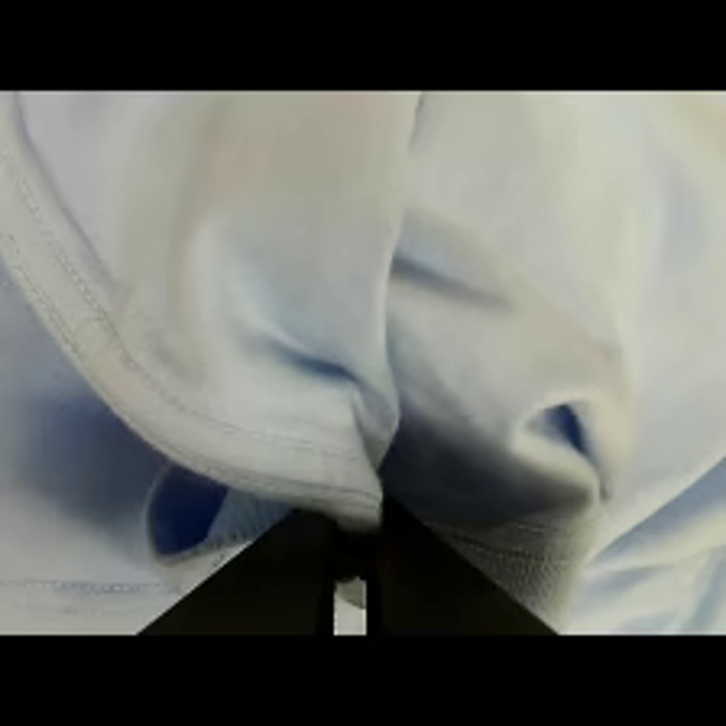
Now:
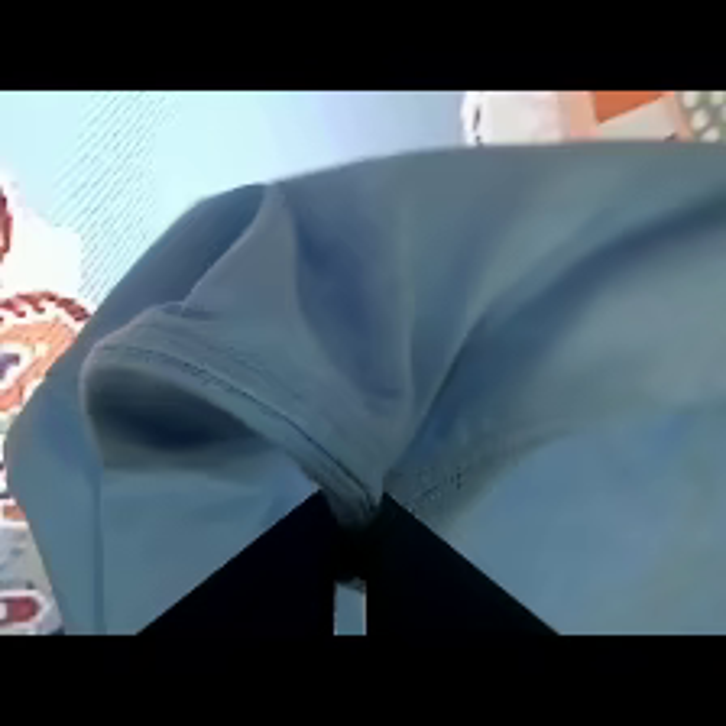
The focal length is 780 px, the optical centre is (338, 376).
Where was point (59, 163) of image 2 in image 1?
out of view
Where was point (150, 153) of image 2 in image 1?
out of view
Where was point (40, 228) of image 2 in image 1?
out of view
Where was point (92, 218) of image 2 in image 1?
out of view
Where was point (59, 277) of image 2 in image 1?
out of view
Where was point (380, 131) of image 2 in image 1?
out of view
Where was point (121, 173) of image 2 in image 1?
out of view
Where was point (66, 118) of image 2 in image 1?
out of view
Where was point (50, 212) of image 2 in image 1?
out of view
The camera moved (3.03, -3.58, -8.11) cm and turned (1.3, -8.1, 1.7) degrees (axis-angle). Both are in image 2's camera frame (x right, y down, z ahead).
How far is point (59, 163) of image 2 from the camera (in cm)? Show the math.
Same point in image 1: out of view, so can't triangulate
Depth by eye ≈ 23.8 cm
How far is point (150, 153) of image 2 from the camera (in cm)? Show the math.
Same point in image 1: out of view, so can't triangulate
Depth by eye ≈ 24.6 cm
